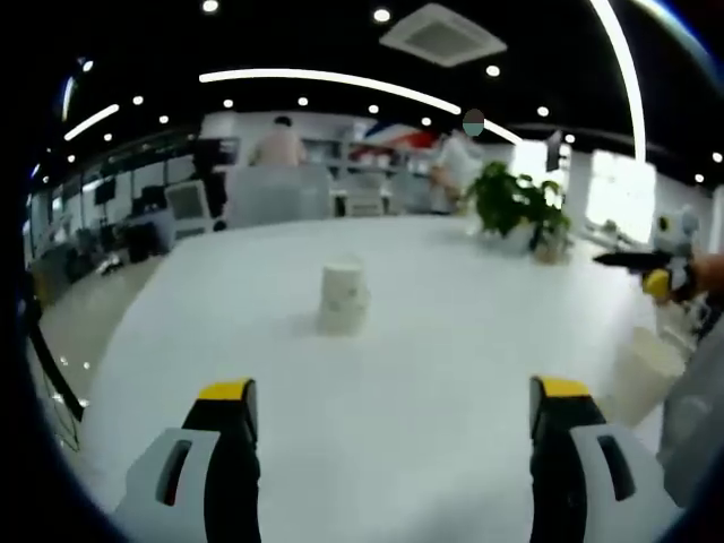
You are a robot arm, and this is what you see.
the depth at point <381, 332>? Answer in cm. 30.4 cm
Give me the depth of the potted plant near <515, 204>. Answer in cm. 64.2 cm
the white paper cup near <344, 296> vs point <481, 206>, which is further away point <481, 206>
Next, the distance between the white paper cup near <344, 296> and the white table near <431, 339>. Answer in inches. 4.7 in
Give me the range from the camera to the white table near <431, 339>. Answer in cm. 29.4 cm
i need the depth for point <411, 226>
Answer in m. 0.985 m
